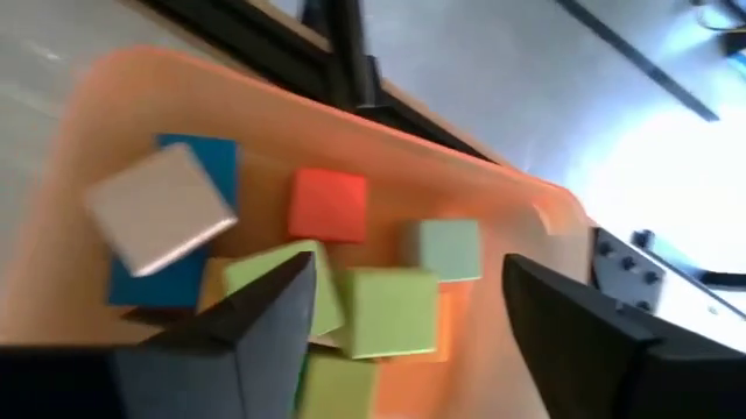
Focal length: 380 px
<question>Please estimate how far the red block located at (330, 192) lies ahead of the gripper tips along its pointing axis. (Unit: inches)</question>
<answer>about 2.3 inches</answer>
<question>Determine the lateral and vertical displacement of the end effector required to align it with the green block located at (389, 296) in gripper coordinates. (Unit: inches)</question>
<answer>0.1 inches left and 1.0 inches down</answer>
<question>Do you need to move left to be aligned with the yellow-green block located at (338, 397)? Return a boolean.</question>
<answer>true</answer>
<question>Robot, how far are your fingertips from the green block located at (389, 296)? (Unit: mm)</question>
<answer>about 38 millimetres</answer>
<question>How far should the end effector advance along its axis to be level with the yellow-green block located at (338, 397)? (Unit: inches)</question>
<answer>about 0.3 inches</answer>
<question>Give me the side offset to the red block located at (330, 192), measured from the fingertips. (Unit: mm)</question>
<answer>28 millimetres left</answer>
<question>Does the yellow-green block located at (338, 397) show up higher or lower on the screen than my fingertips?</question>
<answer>lower</answer>
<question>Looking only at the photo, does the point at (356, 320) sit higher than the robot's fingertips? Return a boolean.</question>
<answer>false</answer>
